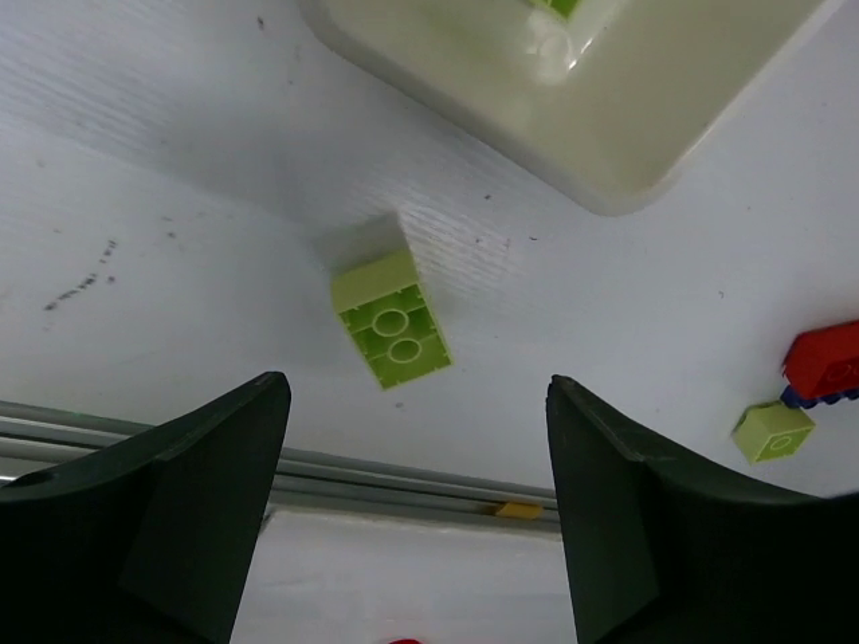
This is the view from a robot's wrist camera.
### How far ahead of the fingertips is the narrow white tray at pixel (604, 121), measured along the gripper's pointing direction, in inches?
2.0 inches

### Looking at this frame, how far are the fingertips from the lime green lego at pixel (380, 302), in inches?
1.8 inches

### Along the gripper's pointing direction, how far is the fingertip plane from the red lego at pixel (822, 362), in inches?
3.1 inches

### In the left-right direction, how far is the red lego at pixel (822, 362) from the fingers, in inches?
right: 8.4 inches

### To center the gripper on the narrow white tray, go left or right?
right

